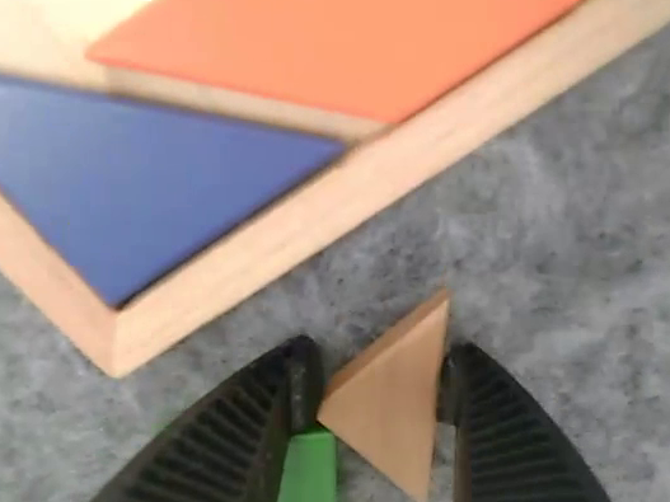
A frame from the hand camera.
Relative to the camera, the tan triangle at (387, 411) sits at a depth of 120 millimeters.
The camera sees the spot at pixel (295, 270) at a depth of 112 millimeters.
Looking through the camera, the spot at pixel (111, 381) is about 117 millimeters away.
